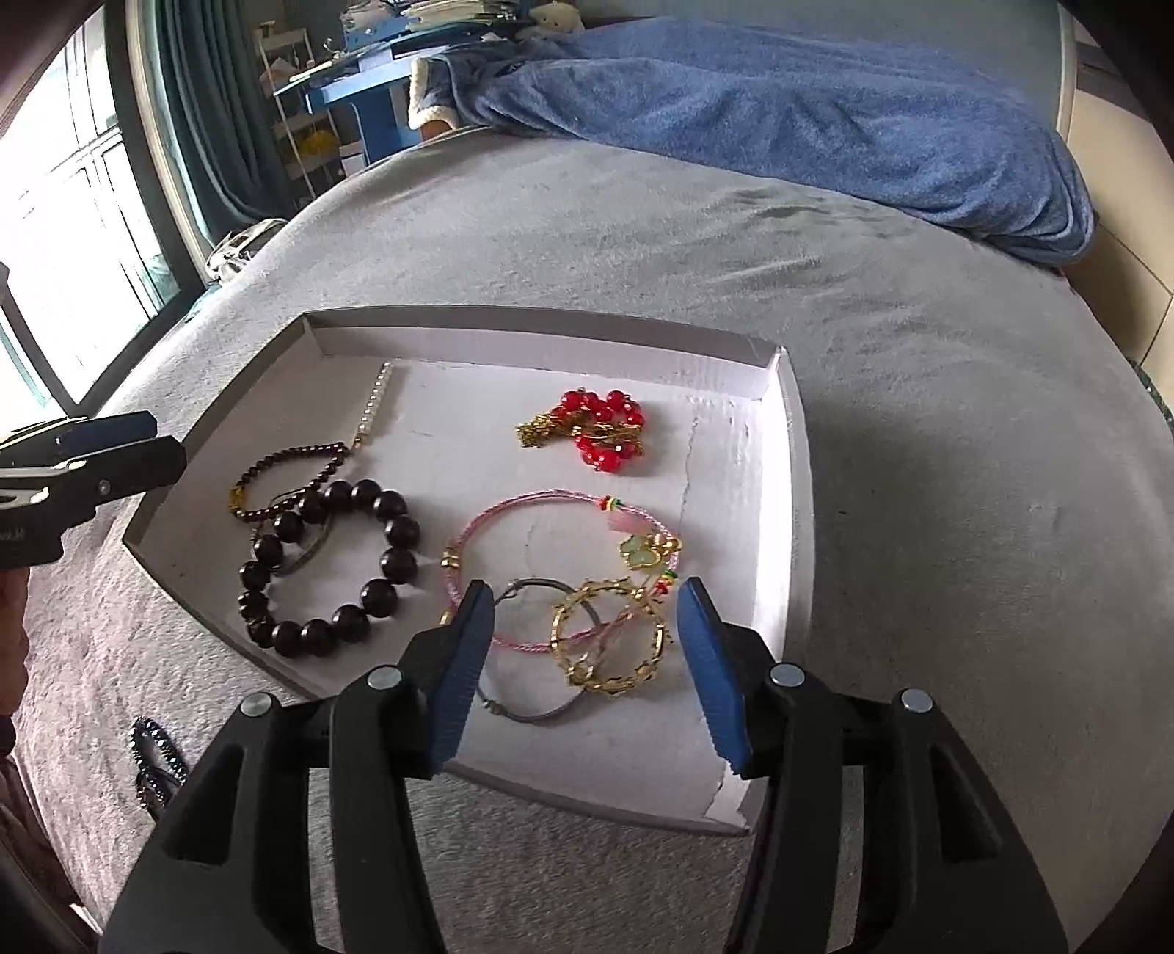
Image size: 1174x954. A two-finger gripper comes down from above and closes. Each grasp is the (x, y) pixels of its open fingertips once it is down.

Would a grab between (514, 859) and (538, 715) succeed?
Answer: Yes

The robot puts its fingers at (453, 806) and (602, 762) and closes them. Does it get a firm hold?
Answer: No

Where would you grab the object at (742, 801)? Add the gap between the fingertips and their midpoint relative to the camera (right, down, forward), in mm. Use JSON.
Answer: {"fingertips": [[602, 855], [606, 761]], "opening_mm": 30, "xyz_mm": [6, 94, 105]}

